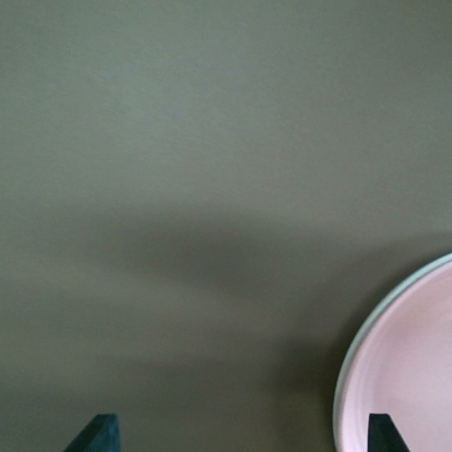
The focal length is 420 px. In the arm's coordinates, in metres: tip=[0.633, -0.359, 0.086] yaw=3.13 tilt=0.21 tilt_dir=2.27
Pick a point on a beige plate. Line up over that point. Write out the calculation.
Beige plate: pixel (400, 292)
Where the gripper would land: (232, 334)
Offset right in the picture ≈ 0.097 m
Offset up in the picture ≈ 0.024 m
Picture right, in the arm's axes = (cos(yaw), sin(yaw)) = (cos(3.13), sin(3.13)) = (-1.000, 0.012)
Picture up, in the arm's axes = (-sin(yaw), cos(yaw)) = (-0.012, -1.000)
Move = offset right * picture right + offset up * picture up = 0.097 * (-1.000, 0.012) + 0.024 * (-0.012, -1.000) = (-0.097, -0.023) m
Goal = tip + move = (0.633, -0.359) + (-0.097, -0.023) = (0.536, -0.382) m
Distance to move = sqrt((-0.097)^2 + (-0.023)^2) = 0.100 m
Lined up already (within 0.02 m)? 0.100 >= 0.02, so no
